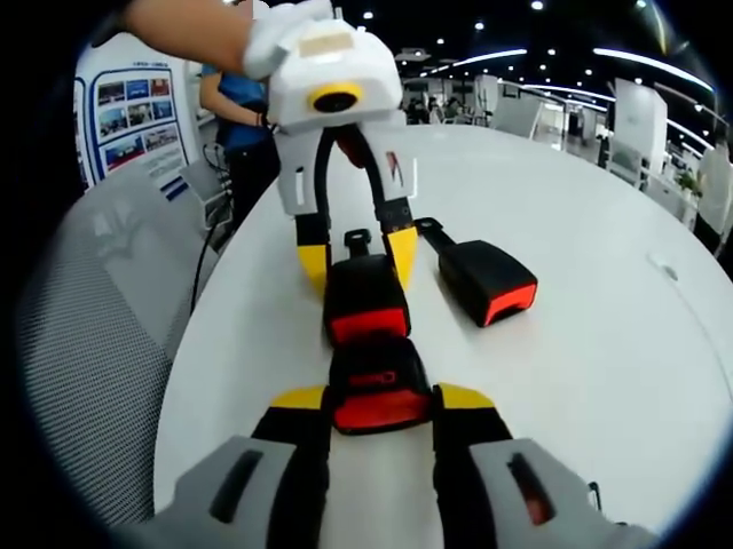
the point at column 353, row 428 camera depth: 10.1 centimetres.
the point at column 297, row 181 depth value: 15.5 centimetres.
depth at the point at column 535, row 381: 11.7 centimetres.
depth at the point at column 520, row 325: 15.1 centimetres.
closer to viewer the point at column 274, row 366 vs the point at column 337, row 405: The point at column 337, row 405.
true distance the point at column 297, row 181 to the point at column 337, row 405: 14.4 centimetres.
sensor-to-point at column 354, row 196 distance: 36.8 centimetres.
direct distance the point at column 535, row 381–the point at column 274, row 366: 17.3 centimetres.
